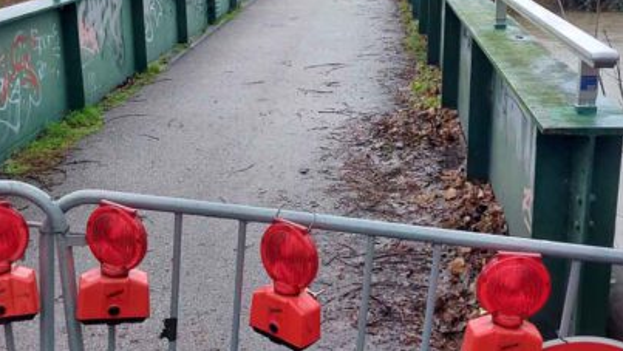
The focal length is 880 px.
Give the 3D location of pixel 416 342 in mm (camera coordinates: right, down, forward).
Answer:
(485, 772, 4099)

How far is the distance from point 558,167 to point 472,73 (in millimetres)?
2467

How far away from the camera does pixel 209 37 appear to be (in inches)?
544

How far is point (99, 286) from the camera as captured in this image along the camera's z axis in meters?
2.64

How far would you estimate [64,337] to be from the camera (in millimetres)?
4088

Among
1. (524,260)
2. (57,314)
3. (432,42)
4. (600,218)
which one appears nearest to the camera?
(524,260)

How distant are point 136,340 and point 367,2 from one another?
51.7 feet

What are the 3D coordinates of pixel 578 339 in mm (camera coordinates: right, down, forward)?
(730, 448, 2437)

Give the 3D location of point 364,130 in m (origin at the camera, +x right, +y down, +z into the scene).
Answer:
(0.47, -0.41, 8.00)

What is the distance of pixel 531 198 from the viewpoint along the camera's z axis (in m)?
3.55

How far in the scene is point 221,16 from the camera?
16070 mm

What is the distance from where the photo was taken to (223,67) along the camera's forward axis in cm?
1129

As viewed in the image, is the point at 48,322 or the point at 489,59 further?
the point at 489,59

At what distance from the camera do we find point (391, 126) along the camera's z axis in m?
8.07

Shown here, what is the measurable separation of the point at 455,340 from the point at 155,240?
2.05m

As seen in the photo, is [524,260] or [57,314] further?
[57,314]

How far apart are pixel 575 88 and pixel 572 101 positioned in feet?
0.24

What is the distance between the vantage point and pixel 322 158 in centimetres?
712

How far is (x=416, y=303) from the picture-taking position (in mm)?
4463

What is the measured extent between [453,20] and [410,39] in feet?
18.0

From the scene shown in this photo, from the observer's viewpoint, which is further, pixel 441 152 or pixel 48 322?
pixel 441 152

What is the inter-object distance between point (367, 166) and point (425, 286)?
7.69ft

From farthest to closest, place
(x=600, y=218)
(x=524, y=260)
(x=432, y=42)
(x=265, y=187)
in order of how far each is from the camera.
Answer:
(x=432, y=42) > (x=265, y=187) > (x=600, y=218) > (x=524, y=260)
